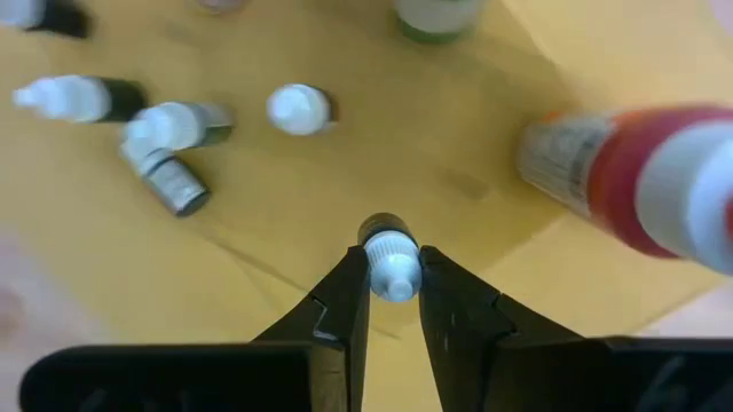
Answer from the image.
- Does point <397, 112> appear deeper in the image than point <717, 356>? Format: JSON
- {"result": true}
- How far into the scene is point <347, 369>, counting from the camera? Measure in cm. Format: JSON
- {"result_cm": 6.3}
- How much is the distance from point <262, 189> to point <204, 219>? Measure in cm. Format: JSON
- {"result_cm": 3.5}
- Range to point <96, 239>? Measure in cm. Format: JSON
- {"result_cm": 19.7}
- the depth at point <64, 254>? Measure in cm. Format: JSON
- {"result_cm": 20.2}
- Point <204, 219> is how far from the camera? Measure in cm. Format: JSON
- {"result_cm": 18.5}
